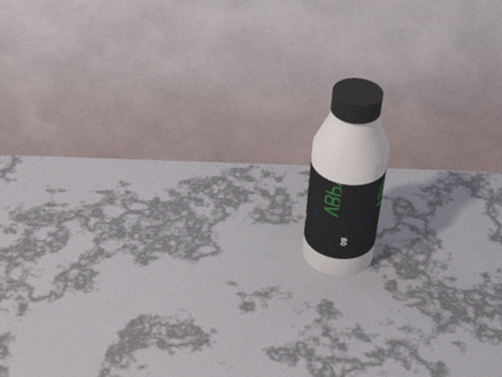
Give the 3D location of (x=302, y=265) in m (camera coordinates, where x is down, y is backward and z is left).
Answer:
(0.050, -0.627, -0.034)

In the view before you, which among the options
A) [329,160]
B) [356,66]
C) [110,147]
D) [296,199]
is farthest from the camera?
[110,147]

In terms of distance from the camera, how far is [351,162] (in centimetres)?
56.4

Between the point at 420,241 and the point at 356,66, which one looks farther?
the point at 356,66

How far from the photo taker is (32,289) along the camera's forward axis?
600 millimetres

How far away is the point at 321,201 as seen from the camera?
0.589m

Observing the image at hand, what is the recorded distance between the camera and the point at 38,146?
800 millimetres

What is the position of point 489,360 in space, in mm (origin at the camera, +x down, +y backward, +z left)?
(102, -568, -142)

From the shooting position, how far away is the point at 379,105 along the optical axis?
21.84 inches

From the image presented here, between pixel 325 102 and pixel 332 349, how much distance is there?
0.261 m

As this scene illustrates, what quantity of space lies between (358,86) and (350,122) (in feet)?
0.080

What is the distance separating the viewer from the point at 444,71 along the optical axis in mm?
752

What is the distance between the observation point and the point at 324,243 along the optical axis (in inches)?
23.87

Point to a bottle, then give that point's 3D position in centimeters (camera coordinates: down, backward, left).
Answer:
[347, 181], at (-0.4, -57.1, -5.8)

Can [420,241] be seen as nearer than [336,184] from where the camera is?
No

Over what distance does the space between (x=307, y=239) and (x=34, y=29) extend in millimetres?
279

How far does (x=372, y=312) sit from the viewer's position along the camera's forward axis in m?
0.595

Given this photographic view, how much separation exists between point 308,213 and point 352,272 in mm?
50
